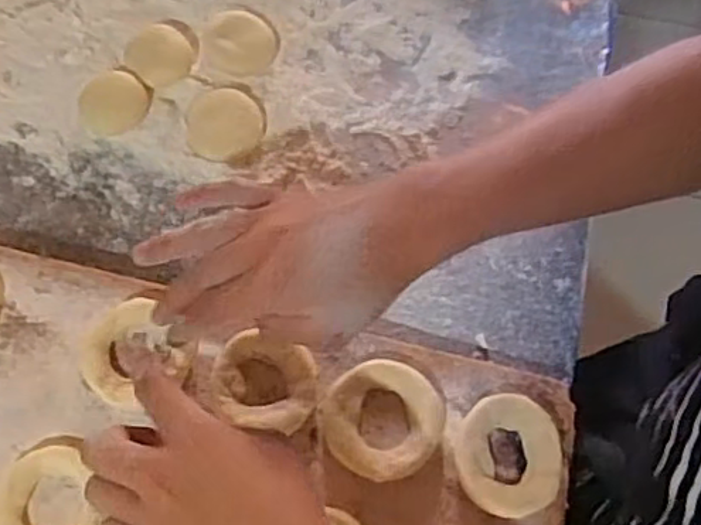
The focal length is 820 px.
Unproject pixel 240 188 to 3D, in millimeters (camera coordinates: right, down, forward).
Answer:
(-63, -42, 463)

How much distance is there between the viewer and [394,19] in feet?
2.06

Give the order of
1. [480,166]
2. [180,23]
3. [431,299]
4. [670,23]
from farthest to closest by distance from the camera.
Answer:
[670,23], [180,23], [431,299], [480,166]

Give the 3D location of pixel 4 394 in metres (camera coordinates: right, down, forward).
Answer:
(-0.208, 0.079, 0.484)

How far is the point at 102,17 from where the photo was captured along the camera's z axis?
0.60 metres

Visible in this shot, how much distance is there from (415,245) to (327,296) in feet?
0.18

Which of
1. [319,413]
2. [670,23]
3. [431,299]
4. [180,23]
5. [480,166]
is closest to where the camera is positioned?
[480,166]

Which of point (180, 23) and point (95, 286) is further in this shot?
point (180, 23)

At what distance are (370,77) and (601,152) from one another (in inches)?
8.62

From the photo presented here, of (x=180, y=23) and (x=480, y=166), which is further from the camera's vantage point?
(x=180, y=23)

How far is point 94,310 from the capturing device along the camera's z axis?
0.50 metres

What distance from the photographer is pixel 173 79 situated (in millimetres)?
586

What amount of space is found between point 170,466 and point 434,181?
197 millimetres

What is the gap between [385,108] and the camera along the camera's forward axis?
0.60 meters

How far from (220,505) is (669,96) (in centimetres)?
31.4

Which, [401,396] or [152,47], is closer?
[401,396]

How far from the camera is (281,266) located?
0.42m

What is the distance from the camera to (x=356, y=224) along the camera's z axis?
1.381ft

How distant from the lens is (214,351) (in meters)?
0.50

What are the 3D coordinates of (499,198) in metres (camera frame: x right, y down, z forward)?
(0.079, -0.034, 0.438)

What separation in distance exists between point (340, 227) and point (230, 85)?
0.22m

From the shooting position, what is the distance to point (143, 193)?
0.56 m

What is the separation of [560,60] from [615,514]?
327 millimetres
